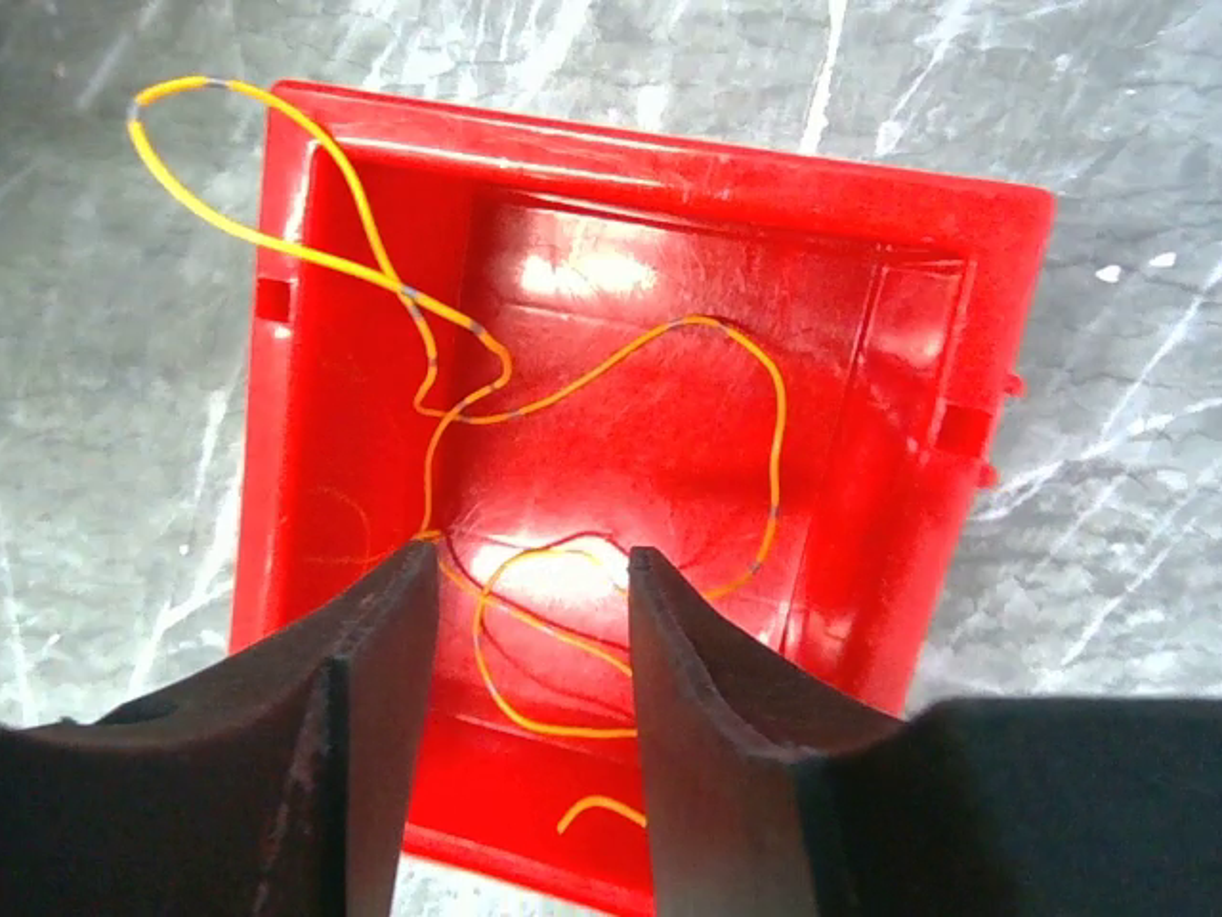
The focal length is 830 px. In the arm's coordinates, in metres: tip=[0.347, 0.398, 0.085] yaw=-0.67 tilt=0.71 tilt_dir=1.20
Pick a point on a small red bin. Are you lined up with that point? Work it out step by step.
Small red bin: pixel (583, 230)
Going straight down, the gripper lands at: (605, 476)
Offset right in the image ≈ -0.006 m
Offset up in the image ≈ 0.061 m
Image right, in the arm's axes = (cos(yaw), sin(yaw)) = (cos(-0.67), sin(-0.67)) = (0.784, -0.621)
Image up, in the arm's axes = (-sin(yaw), cos(yaw)) = (0.621, 0.784)
Move = offset right × image right + offset up × image up = -0.006 × (0.784, -0.621) + 0.061 × (0.621, 0.784) = (0.033, 0.052) m
New position = tip + move = (0.347, 0.398) + (0.033, 0.052) = (0.380, 0.450) m
Distance to move = √(0.033² + 0.052²) = 0.062 m
Lined up (within 0.02 m)? 0.062 ≥ 0.02, so no
